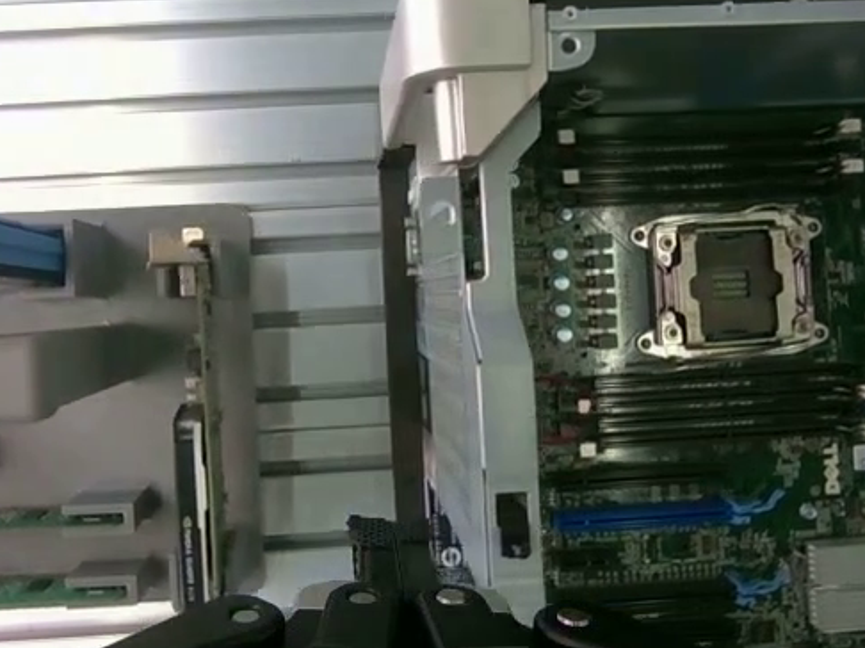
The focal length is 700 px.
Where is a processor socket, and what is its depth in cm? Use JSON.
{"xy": [728, 283], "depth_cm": 36.3}
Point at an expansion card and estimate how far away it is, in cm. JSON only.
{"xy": [196, 474], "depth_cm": 29.4}
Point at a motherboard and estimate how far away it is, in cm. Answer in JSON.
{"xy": [856, 257], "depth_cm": 36.7}
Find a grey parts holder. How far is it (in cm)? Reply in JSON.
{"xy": [20, 367], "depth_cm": 22.9}
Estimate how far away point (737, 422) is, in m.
0.36
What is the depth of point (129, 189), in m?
0.38
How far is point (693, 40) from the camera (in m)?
0.24
